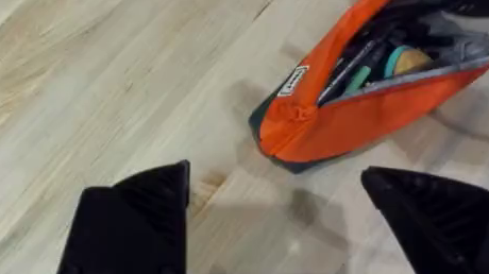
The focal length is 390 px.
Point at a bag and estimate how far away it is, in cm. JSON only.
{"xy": [389, 64], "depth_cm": 38.7}
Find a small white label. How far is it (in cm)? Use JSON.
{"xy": [288, 88], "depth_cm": 37.0}
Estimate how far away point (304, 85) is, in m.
0.340
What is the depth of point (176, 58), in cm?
43.4
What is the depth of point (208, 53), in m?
0.433
